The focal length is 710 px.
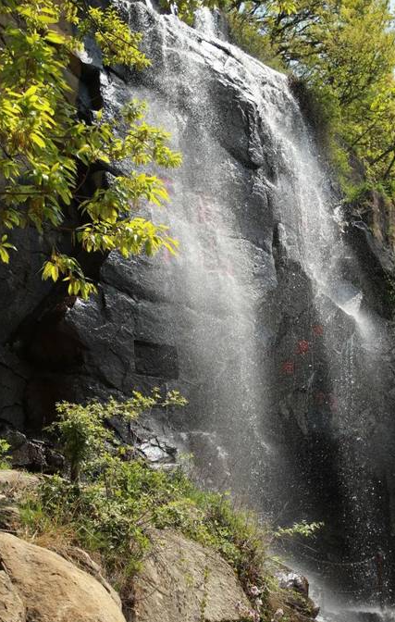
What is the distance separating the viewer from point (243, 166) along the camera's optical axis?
14908mm

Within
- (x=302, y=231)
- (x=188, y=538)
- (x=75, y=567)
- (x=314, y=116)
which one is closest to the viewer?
(x=75, y=567)

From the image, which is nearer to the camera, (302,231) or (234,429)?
(234,429)

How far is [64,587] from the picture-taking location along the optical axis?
342 centimetres

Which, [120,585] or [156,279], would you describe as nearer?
[120,585]

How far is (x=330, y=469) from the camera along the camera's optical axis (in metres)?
14.1

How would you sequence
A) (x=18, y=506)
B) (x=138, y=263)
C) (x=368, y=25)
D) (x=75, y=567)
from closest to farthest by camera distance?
(x=75, y=567), (x=18, y=506), (x=138, y=263), (x=368, y=25)

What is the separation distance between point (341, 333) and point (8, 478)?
10.6 m

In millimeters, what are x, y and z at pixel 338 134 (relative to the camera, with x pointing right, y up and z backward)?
(3955, 4959, -19975)

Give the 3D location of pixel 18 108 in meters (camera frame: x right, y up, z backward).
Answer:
(-1.09, 1.23, -4.30)

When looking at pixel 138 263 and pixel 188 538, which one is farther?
pixel 138 263

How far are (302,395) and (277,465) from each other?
162 cm

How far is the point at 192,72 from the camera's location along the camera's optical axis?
49.6ft

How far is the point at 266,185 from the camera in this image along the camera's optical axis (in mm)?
15121

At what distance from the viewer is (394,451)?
591 inches

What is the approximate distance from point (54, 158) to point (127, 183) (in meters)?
0.84

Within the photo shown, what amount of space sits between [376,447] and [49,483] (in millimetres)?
10959

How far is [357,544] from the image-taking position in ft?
45.5

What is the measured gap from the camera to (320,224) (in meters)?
16.8

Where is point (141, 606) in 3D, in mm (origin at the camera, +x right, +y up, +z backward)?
(-391, -2047, -4941)

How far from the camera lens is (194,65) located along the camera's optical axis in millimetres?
15270

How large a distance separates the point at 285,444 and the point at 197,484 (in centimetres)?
347

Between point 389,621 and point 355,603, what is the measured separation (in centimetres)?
71
